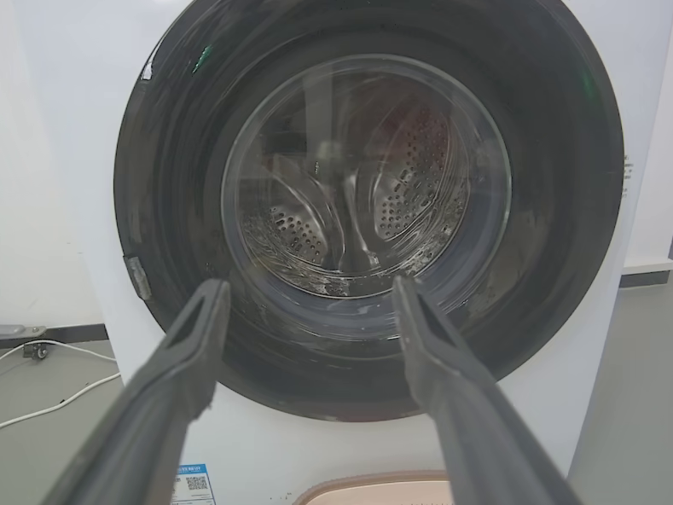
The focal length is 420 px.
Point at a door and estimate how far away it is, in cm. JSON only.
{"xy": [177, 200], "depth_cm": 41.5}
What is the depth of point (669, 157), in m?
1.053
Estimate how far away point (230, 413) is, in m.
0.541
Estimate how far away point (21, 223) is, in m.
1.025
